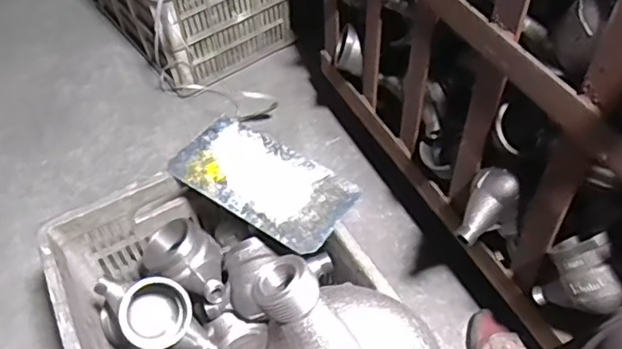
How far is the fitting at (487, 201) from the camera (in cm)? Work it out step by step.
Endpoints: (506, 169), (463, 243)
Actual size ≈ 10.9 cm
Size in pixels = √((506 - 463)² + (243 - 169)²) = 86 px
Focal length ≈ 580 px
Distance from the camera = focal length × actual size / size in pixels = 580 × 10.9 / 86 = 73.5 cm
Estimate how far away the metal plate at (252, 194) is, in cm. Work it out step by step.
Endpoints: (193, 139), (336, 226)
Actual size ≈ 21.4 cm
Size in pixels = √((336 - 193)² + (226 - 139)²) = 167 px
Distance from the camera = focal length × actual size / size in pixels = 580 × 21.4 / 167 = 74.3 cm
